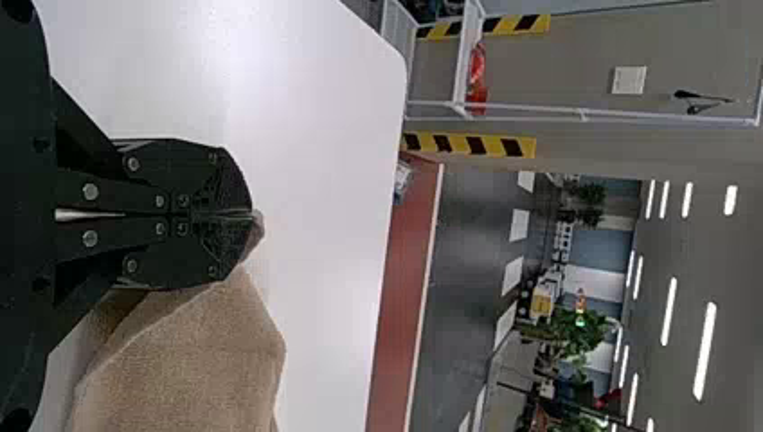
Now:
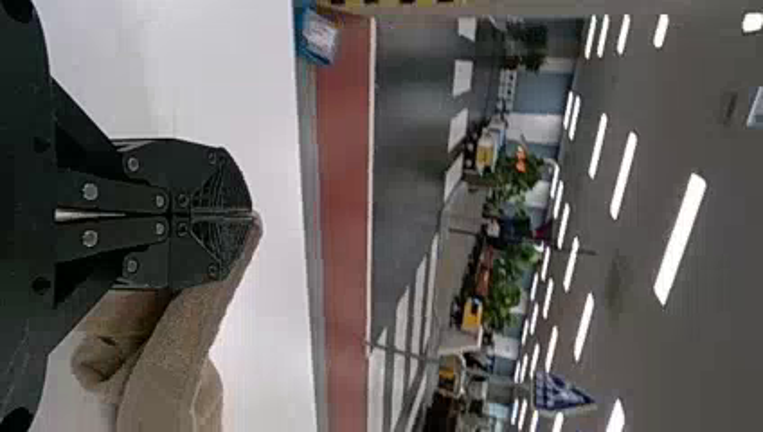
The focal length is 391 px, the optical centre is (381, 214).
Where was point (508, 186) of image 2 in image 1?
[565, 342]
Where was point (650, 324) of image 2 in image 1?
out of view
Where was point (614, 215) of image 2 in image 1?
[698, 394]
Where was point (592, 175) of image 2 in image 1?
[664, 341]
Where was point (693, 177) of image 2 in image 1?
out of view
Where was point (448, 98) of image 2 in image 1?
[505, 243]
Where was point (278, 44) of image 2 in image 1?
[384, 178]
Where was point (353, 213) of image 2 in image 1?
[400, 349]
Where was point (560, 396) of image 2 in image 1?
out of view
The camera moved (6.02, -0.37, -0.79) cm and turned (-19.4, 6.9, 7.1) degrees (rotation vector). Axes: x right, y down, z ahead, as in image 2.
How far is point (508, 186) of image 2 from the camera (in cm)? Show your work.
Same point in image 1: (565, 342)
Lens distortion: small
Without the rotation = (565, 342) rotated by (19.4, -6.9, -7.1) degrees = (509, 184)
Shift in y = 184 - 186 = -2 px, too small to triangulate
Depth by eye ≈ 898.2 cm
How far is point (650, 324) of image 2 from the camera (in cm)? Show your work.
Same point in image 1: out of view, so can't triangulate
Depth by eye ≈ 405.9 cm
